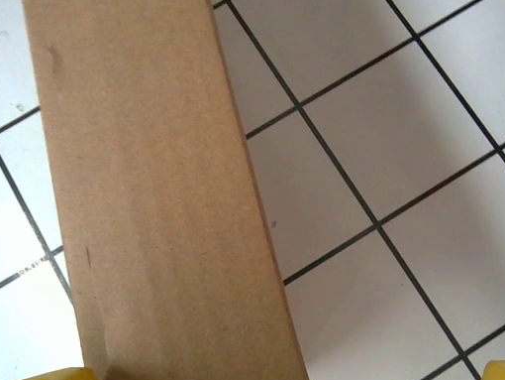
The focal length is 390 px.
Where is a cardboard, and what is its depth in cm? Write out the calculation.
Location: (189, 340)
Endpoints: (66, 255), (263, 221)
Size in the image = √((263 − 66)² + (255 − 221)²) = 200 px
True size ≈ 5.2 cm
Depth = focal length × true size / size in the image = 390 × 5.2 / 200 = 10.1 cm
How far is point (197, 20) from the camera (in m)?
0.11
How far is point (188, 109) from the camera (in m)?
0.10
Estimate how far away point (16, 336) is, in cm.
25.7
